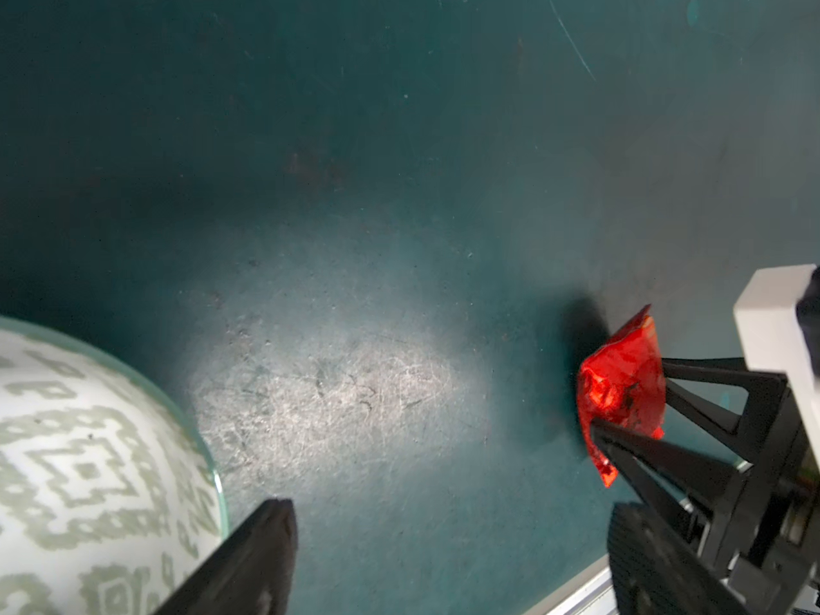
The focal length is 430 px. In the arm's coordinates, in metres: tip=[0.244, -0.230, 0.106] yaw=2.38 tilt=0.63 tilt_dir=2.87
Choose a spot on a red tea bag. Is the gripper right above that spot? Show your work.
Red tea bag: pixel (622, 382)
Where the gripper would land: (326, 377)
Gap right in the image ≈ 0.157 m
Gap up in the image ≈ -0.028 m
Image right, in the arm's axes = (cos(yaw), sin(yaw)) = (cos(2.38), sin(2.38)) = (-0.724, 0.690)
Image up, in the arm's axes = (-sin(yaw), cos(yaw)) = (-0.690, -0.724)
Move = gap right · image right + gap up · image up = 0.157 · (-0.724, 0.690) + (-0.028) · (-0.690, -0.724) = (-0.094, 0.129) m
Goal = tip + move = (0.244, -0.230) + (-0.094, 0.129) = (0.150, -0.101) m
Length of the move = √((-0.094)² + 0.129²) = 0.160 m
Lined up (within 0.02 m)? 0.160 ≥ 0.02, so no
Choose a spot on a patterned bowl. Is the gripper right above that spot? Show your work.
Patterned bowl: pixel (33, 500)
Where the gripper would land: (326, 377)
Gap right in the image ≈ -0.087 m
Gap up in the image ≈ -0.013 m
Image right, in the arm's axes = (cos(yaw), sin(yaw)) = (cos(2.38), sin(2.38)) = (-0.724, 0.690)
Image up, in the arm's axes = (-sin(yaw), cos(yaw)) = (-0.690, -0.724)
Move = gap right · image right + gap up · image up = -0.087 · (-0.724, 0.690) + (-0.013) · (-0.690, -0.724) = (0.072, -0.051) m
Goal = tip + move = (0.244, -0.230) + (0.072, -0.051) = (0.316, -0.281) m
Length of the move = √(0.072² + (-0.051)²) = 0.088 m
Lined up (within 0.02 m)? 0.088 ≥ 0.02, so no
